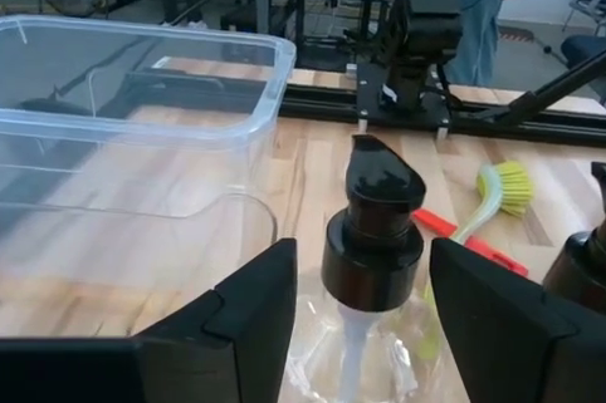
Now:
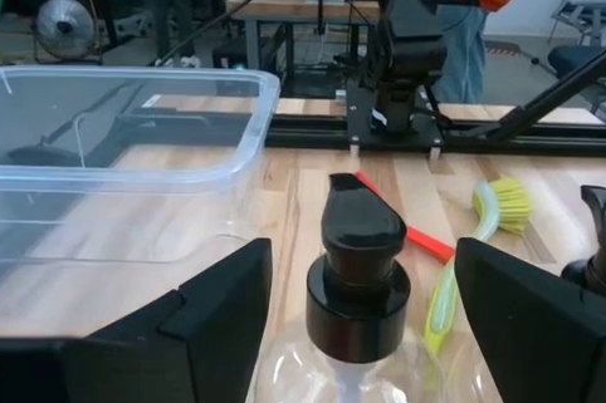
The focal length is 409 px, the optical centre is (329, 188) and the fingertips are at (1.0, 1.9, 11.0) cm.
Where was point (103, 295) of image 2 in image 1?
[116, 245]
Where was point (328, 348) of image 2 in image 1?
[341, 295]
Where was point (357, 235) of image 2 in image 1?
[380, 190]
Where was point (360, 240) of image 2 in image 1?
[382, 194]
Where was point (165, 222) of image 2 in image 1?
[177, 178]
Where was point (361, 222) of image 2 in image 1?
[383, 179]
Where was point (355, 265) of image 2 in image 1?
[374, 217]
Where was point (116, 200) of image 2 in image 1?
[130, 152]
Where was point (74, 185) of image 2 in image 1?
[92, 134]
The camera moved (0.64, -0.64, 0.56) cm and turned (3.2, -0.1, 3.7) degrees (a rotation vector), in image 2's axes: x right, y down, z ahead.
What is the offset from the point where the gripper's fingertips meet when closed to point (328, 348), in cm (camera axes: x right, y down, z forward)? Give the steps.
Match in image 1: (341, 295)
Lens distortion: small
With the camera's turn undone = (341, 295) rotated by (-3.2, 0.1, -3.7) degrees = (350, 319)
Parallax in y = 319 - 348 = -29 px
Pixels from centre = 319 - 188 = 131 px
Depth = (focal length · move down - pixels from centre · move ahead) / parallax = (409 · (-0.64) - 131 · 0.56) / (-29) = (-261.76 - 73.36) / (-29) = -335.12 / (-29) = 11.6 cm
Right of the camera = (x - centre x) · depth / focal length = (328 - 329) · 11.6 / 409 = 0.0 cm
Down from the camera = (y - centre y) · depth / focal length = (348 - 188) · 11.6 / 409 = 4.5 cm
From the fingertips = (right, down, depth) - fingertips = (0.0, 4.5, 11.6) - (1.0, 1.9, 11.0) = (-1.0, 2.6, 0.6) cm
Would closing now pinch that exact spot? no
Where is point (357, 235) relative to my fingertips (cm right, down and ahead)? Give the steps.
Match in image 1: (380, 190)
Lens distortion: small
With the camera's turn undone = (380, 190) rotated by (-3.2, 0.1, -3.7) degrees = (382, 210)
Parallax in x = 382 - 357 = 25 px
Pixels from centre = 382 - 329 = 53 px
Depth = (focal length · move right - pixels from centre · move ahead) / parallax = (409 · 0.64 - 53 · 0.56) / 25 = (261.76 - 29.68) / 25 = 232.08 / 25 = 9.3 cm
Right of the camera = (x - centre x) · depth / focal length = (357 - 329) · 9.3 / 409 = 0.6 cm
Down from the camera = (y - centre y) · depth / focal length = (235 - 188) · 9.3 / 409 = 1.1 cm
From the fingertips = (right, down, depth) - fingertips = (0.6, 1.1, 9.3) - (1.0, 1.9, 11.0) = (-0.4, -0.8, -1.7) cm
Would closing now pinch that exact spot? maybe
